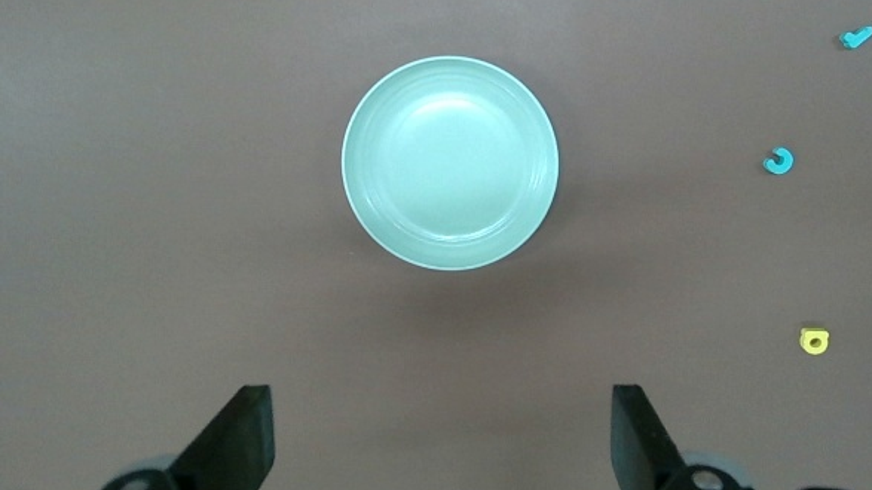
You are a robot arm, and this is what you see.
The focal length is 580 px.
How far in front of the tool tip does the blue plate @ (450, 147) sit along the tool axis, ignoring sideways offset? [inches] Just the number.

15.1

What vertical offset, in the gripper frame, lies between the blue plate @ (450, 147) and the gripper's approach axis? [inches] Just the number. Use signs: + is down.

-2.3

